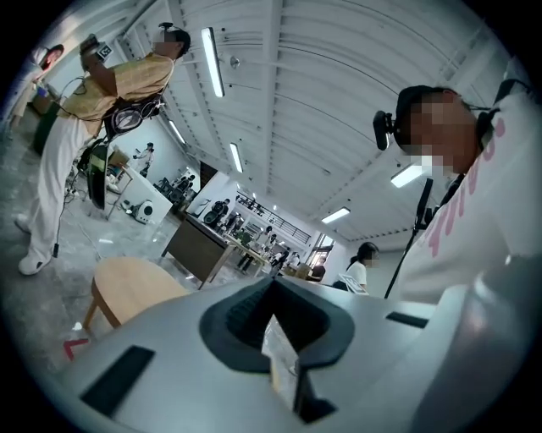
### Give the depth of the spot at (367, 125) relative to the camera. Measure in meters.
1.17 m

### How far away from the viewer does the spot at (369, 183) sit in meters?
1.87 m

### What is the distance between the camera and the spot at (223, 208) in meters?
3.77 m

### From where this photo was taken, how far away is the spot at (301, 201) in meters?
3.97 m

